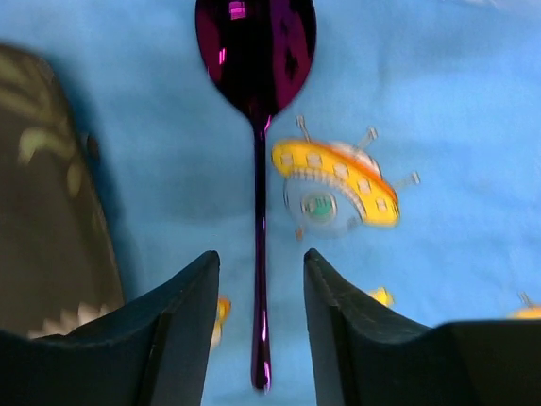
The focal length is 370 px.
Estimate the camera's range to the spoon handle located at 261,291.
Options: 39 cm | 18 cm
18 cm
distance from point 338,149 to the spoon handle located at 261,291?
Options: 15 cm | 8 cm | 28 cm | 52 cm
8 cm
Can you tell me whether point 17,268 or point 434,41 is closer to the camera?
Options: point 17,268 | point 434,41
point 434,41
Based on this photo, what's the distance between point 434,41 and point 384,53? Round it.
2 cm.
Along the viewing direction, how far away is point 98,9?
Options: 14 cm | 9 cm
14 cm
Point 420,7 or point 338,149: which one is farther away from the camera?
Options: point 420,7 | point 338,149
point 338,149
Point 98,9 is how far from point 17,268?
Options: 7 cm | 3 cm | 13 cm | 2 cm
13 cm
